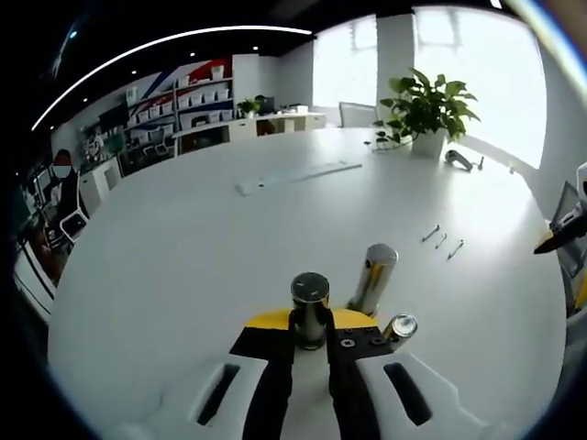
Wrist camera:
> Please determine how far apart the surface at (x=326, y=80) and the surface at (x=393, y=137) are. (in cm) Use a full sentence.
The real-world distance between the surface at (x=326, y=80) and the surface at (x=393, y=137) is approximately 359.0 cm.
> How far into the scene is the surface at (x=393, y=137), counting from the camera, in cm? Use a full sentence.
The range from the camera to the surface at (x=393, y=137) is 54.3 cm.
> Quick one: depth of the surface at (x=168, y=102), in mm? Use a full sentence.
The camera is separated from the surface at (x=168, y=102) by 3139 mm.
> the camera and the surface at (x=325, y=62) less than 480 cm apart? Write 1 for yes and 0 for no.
1
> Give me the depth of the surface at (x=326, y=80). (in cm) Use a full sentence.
The surface at (x=326, y=80) has a depth from the camera of 305.5 cm.
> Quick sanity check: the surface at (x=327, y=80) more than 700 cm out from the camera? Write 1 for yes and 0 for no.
0
